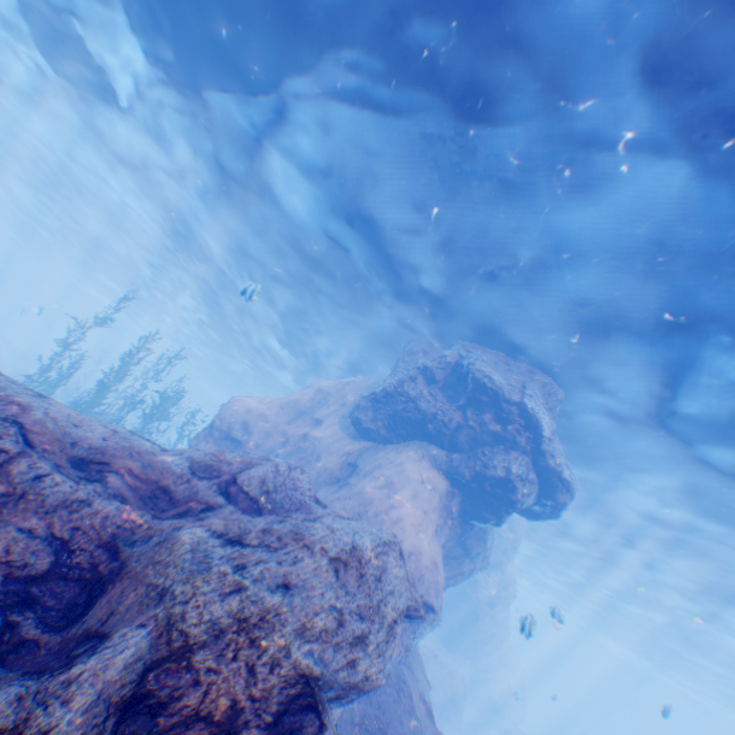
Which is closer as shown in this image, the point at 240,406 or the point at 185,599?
the point at 185,599

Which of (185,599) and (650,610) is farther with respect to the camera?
(650,610)

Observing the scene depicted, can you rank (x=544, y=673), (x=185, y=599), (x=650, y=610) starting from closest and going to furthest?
(x=185, y=599) → (x=650, y=610) → (x=544, y=673)

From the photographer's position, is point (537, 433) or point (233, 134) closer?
point (537, 433)

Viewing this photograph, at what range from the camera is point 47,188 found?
29.3 metres

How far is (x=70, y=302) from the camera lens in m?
75.4

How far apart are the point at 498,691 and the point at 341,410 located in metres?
28.7

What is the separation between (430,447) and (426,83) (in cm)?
913

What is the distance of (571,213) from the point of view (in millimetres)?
9384

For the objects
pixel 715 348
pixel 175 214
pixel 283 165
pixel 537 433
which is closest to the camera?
pixel 715 348

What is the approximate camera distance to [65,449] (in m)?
5.42

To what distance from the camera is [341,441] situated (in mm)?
14912

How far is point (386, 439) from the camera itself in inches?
571

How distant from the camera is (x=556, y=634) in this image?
186 feet

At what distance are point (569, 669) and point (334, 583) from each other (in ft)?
213

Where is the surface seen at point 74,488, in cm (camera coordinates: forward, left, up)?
(463, 299, -125)

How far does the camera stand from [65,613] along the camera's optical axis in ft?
12.2

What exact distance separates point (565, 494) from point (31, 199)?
131ft

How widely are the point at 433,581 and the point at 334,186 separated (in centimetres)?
1087

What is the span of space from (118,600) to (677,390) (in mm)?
12937

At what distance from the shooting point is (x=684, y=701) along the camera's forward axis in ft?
175

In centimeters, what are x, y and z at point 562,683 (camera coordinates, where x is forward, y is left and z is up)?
(5282, -2370, -3833)

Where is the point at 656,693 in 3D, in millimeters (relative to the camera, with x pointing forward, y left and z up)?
(61672, -41118, -46378)
